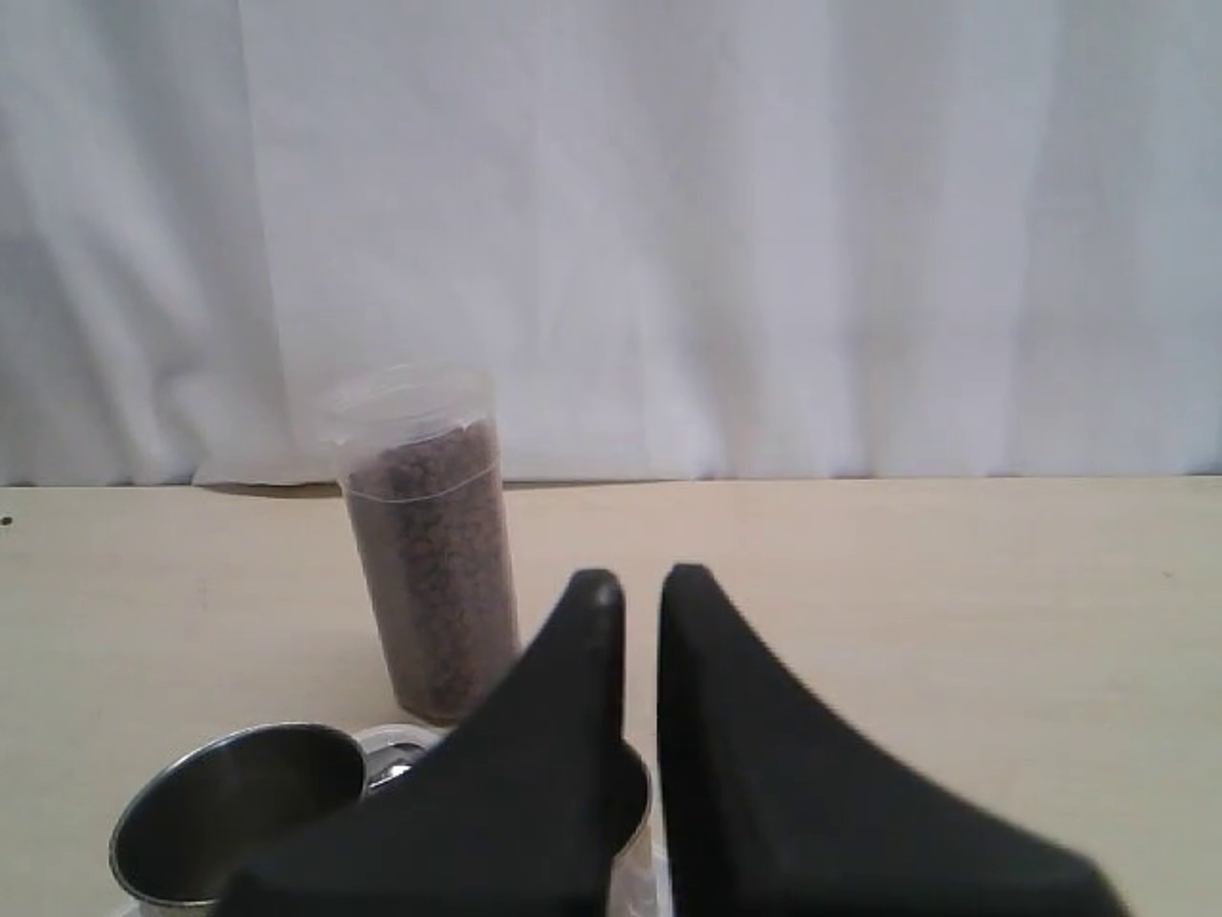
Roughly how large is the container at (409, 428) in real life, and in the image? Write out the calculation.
Actual size ≈ 18.6 cm
Opposite edges: (403, 365), (442, 722)
Size in pixels = √((442 − 403)² + (722 − 365)²) = 359 px
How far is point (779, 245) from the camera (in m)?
0.660
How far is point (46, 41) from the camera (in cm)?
69.5
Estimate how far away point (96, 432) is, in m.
0.828
